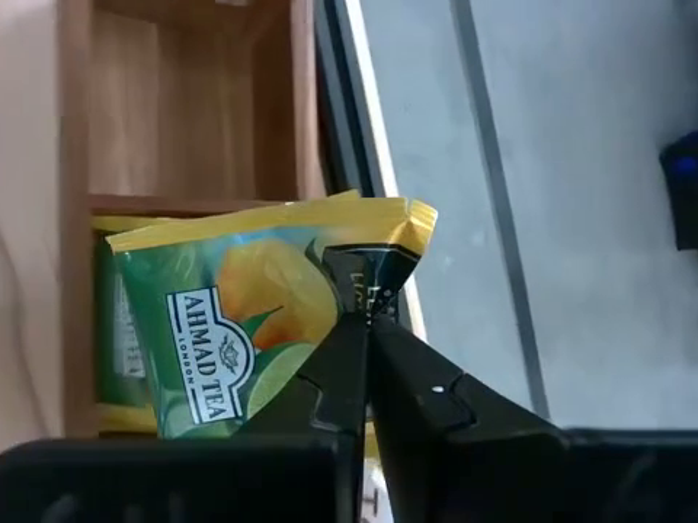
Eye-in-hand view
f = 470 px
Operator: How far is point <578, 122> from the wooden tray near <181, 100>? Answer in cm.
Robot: approx 182.5 cm
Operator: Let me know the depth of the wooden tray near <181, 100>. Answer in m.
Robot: I'd estimate 0.189 m.
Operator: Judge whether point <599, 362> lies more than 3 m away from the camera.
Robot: Nope.
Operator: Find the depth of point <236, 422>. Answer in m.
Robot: 0.108 m or so.
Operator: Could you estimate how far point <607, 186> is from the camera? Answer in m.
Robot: It's roughly 1.799 m from the lens.
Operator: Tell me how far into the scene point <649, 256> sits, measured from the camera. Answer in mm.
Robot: About 1936 mm.
